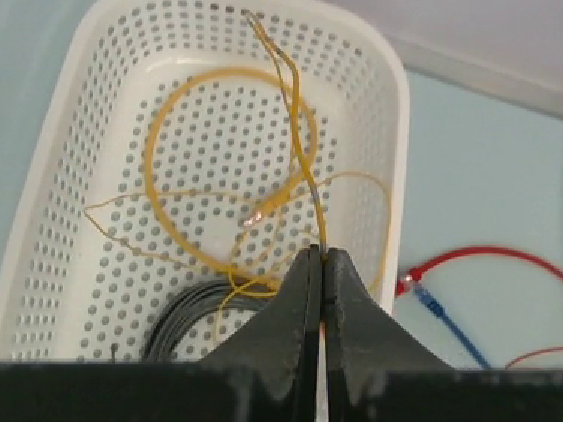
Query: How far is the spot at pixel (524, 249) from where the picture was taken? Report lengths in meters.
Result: The spot at pixel (524, 249) sits about 0.498 m away.
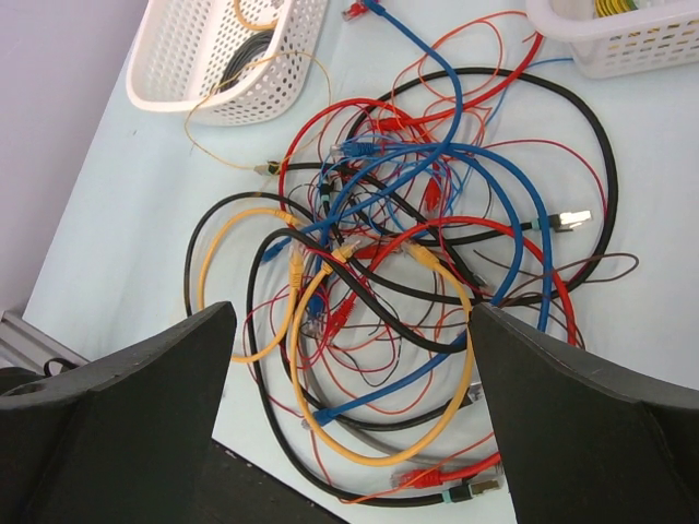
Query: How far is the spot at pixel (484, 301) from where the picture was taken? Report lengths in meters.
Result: The spot at pixel (484, 301) sits about 0.331 m away.
